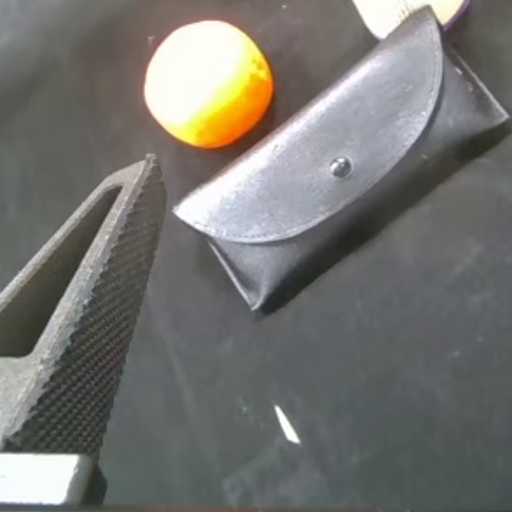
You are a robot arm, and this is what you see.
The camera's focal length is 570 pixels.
Operator: If the orange at 208,79 should be pushed toward the black pouch, do the fingers go on its right or left side in the camera image?
Robot: Left
Operator: When the black pouch is pulled away from the orange at 208,79, which side of the black pouch goes first, right or left?
Robot: Right
